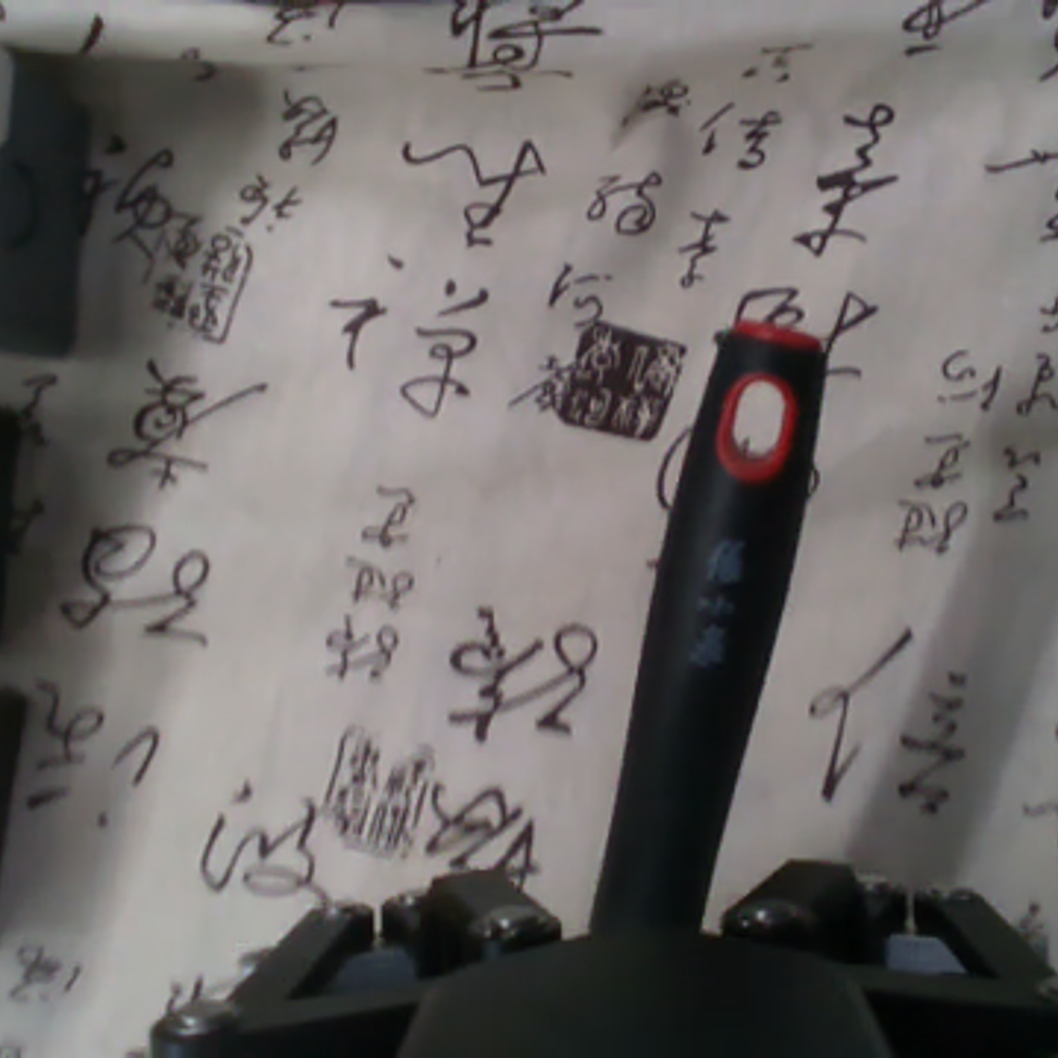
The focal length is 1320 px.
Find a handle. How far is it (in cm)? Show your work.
Position in the image: (730, 545)
Endpoints: (647, 620), (770, 651)
Size in pixels = √((770 - 647)² + (651 - 620)²) = 127 px
Actual size ≈ 2.4 cm
Distance = focal length × actual size / size in pixels = 1320 × 2.4 / 127 = 24.9 cm
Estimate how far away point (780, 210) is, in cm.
36.8
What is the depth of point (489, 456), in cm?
37.2
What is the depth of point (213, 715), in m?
0.376
